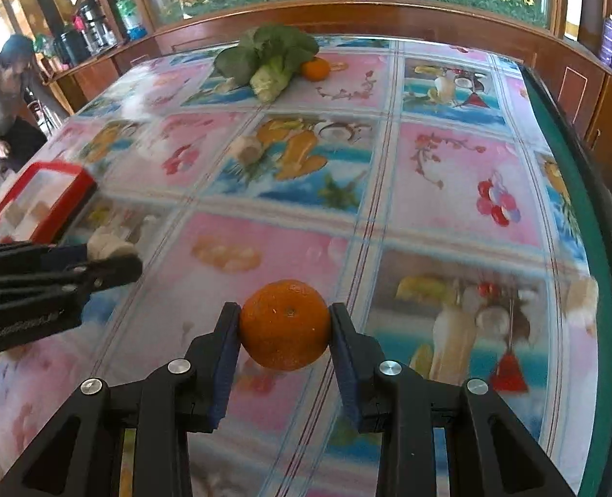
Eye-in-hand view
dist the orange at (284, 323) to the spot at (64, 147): 503 millimetres
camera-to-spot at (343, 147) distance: 245 millimetres
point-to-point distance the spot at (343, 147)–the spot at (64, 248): 232 millimetres
